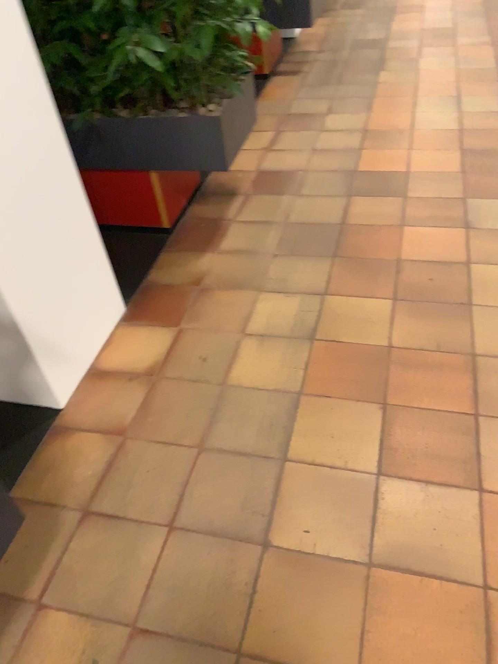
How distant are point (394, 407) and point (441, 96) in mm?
2530

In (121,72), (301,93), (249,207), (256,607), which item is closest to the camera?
(256,607)

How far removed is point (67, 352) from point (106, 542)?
620 millimetres

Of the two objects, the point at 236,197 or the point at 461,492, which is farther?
the point at 236,197

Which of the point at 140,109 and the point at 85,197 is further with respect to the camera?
the point at 85,197

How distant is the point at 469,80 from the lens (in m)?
3.55

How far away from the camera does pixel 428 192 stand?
8.36 ft

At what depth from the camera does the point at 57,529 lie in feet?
4.76

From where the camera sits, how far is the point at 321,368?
178 cm

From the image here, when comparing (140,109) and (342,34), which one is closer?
(140,109)

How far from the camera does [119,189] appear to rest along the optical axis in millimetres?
2449

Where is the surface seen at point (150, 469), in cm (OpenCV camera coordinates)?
(-28, 41, 156)

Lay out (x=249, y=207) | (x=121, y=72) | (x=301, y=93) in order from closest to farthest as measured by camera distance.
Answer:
1. (x=121, y=72)
2. (x=249, y=207)
3. (x=301, y=93)

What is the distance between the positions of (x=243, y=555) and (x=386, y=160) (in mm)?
2162

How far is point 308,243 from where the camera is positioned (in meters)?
2.34

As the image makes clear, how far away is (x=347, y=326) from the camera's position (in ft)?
6.31

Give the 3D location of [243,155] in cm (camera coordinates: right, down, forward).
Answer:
(-2, -93, 304)

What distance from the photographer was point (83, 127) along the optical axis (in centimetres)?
214

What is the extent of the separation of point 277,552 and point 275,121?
272cm

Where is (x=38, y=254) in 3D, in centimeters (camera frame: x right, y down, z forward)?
(-59, -20, 156)

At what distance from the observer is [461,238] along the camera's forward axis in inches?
88.6

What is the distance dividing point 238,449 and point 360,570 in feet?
1.55

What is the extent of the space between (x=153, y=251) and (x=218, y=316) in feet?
1.85
